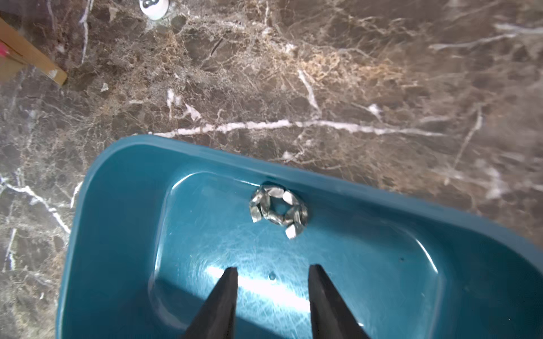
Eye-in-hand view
The shallow rectangular plastic storage box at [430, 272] sits 11.4 cm from the gripper's fingertips.
